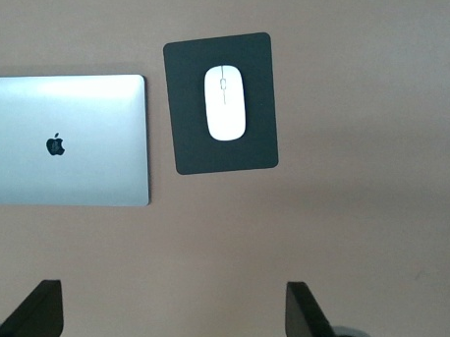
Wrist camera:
Question: Quick one: depth of the white mouse located at (224, 80), in centimeters? Return JSON.
Answer: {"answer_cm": 57.0}

Question: Would a move to the left bring the gripper in line with the white mouse located at (224, 80)? Return JSON.
Answer: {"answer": false}

